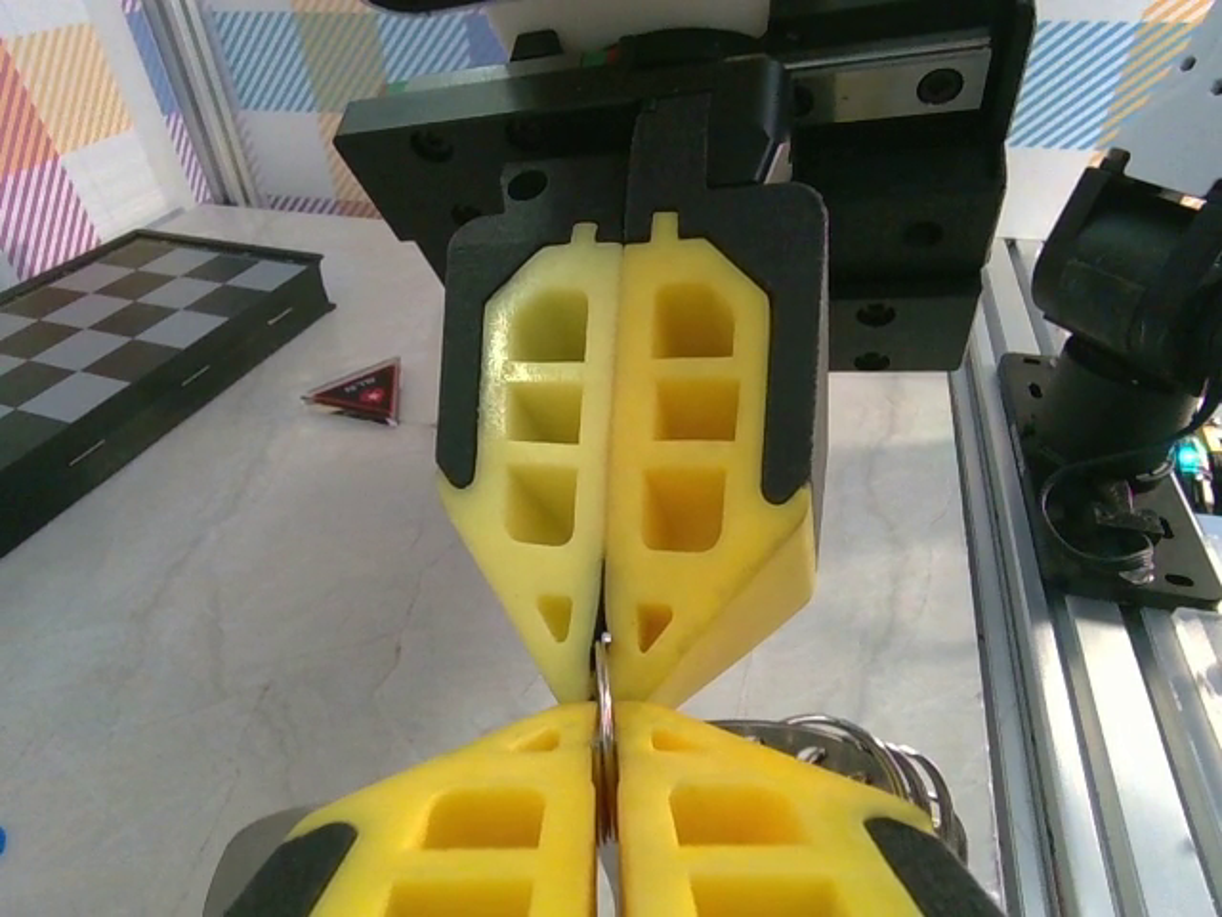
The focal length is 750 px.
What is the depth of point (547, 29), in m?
0.123
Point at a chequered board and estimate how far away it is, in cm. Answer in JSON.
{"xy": [90, 333], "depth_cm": 46.4}
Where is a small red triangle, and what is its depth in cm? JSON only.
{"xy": [367, 396], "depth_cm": 45.9}
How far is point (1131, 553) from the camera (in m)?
0.334
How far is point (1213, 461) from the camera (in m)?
0.400
